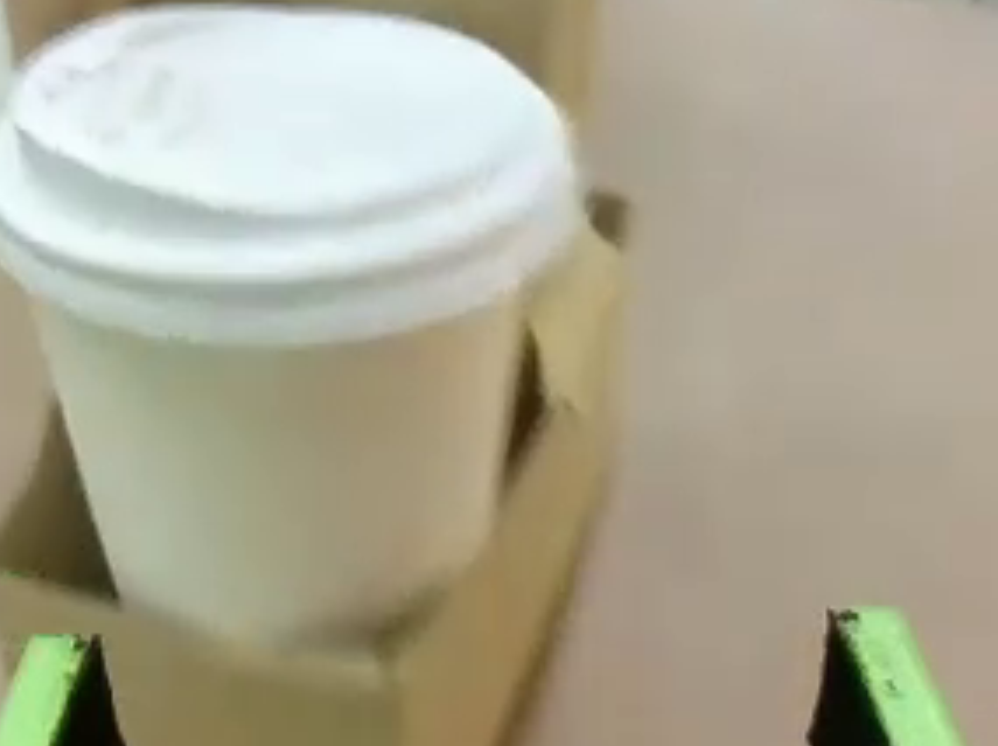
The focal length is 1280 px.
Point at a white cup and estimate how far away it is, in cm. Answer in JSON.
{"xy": [278, 225], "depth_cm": 15.6}
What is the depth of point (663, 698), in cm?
30.1
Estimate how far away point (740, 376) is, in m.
0.413
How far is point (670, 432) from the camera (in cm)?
39.1
